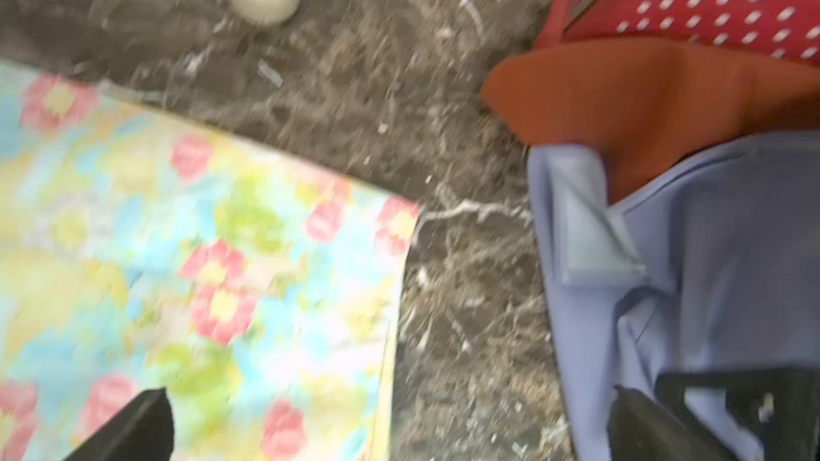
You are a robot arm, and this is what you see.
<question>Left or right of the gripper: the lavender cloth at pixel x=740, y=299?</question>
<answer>Right.</answer>
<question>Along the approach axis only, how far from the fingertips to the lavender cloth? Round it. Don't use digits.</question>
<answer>Nineteen centimetres.</answer>
